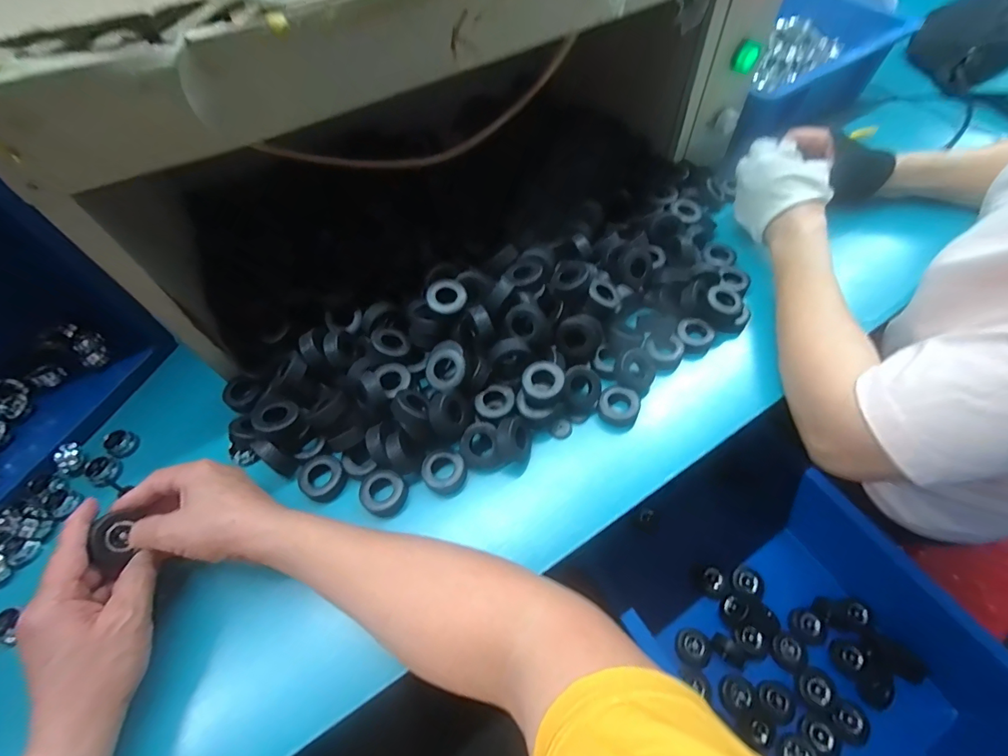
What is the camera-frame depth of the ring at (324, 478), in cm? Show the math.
Edges: (296, 478), (347, 478)
Real span parallel to the image plane ~ 4.4 cm
Span in pixels = 347 - 296 = 51 px
Focal length ~ 450 px
Depth = focal length * real span / span in pixels = 450 * 4.4 / 51 = 38.8 cm
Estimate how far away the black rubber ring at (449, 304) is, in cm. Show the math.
Edges: (425, 297), (467, 297)
Real span parallel to the image plane ~ 4.0 cm
Span in pixels = 467 - 425 = 42 px
Depth = focal length * real span / span in pixels = 450 * 4.0 / 42 = 42.9 cm
